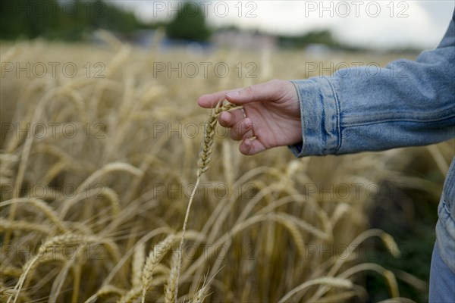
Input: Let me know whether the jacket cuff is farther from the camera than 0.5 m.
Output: Yes.
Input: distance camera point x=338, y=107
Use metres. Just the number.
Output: 0.973
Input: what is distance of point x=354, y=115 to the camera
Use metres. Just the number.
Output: 0.973
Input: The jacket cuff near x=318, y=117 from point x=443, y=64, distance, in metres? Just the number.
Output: 0.190
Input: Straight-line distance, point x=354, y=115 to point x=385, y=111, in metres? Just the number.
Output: 0.045
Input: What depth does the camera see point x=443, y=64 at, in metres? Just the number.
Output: 0.938
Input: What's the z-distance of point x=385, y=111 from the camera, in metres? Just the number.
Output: 0.971
